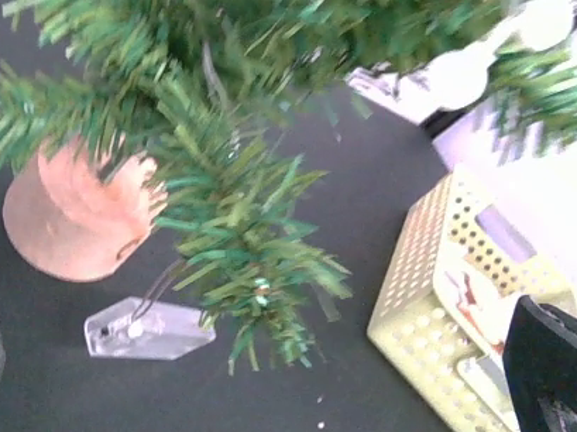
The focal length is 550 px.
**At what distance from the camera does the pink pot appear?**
Close to 11 in.

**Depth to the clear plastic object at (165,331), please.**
Roughly 11 in.

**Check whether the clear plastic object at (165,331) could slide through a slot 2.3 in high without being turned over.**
Yes.

